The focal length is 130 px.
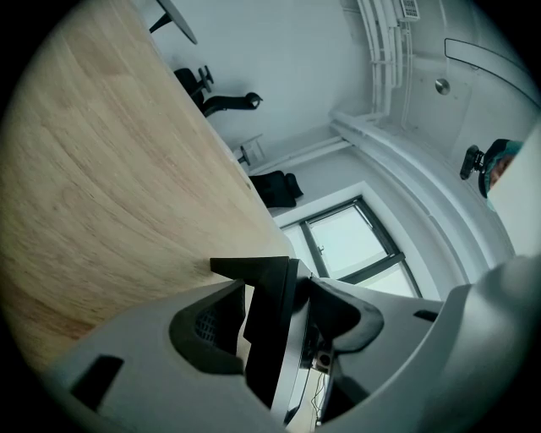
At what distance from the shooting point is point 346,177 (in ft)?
4.900

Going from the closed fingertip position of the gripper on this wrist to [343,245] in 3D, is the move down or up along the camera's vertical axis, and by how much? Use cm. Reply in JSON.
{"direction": "down", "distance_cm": 29.5}

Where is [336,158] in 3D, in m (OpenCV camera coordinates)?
(0.931, -0.878, 1.739)

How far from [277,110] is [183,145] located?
1911mm

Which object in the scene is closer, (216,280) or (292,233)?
(216,280)

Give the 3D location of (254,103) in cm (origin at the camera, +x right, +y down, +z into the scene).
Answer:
(-24.4, -134.1, 122.2)

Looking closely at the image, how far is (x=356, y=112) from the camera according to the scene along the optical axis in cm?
158.6

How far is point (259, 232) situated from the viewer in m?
0.341

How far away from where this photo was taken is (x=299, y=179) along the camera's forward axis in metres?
1.760

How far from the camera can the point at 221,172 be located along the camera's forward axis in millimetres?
249

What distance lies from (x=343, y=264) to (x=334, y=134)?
2.045 metres

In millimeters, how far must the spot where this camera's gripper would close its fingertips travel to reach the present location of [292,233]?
1615

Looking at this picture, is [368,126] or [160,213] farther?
[368,126]

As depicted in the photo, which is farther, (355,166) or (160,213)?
(355,166)

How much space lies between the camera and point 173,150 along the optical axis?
0.131 metres

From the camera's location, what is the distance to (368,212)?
4.631ft

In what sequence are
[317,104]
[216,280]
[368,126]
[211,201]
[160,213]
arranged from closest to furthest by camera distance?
[160,213] < [216,280] < [211,201] < [368,126] < [317,104]

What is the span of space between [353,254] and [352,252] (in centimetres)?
2.2

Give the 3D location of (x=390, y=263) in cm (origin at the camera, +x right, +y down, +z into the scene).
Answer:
(119.8, 48.9, 101.7)

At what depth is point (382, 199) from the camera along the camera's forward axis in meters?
1.164

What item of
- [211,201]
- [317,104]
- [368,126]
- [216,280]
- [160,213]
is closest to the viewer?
[160,213]

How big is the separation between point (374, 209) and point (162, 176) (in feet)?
6.054

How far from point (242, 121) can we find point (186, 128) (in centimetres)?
178.5

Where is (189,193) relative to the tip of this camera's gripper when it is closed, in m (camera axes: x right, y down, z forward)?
(-0.114, -0.083, 0.033)

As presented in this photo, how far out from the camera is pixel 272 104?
4.603 ft

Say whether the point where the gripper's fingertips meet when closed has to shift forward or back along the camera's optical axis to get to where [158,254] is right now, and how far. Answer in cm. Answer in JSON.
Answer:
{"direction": "back", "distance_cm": 2.8}

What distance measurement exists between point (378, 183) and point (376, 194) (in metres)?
0.197
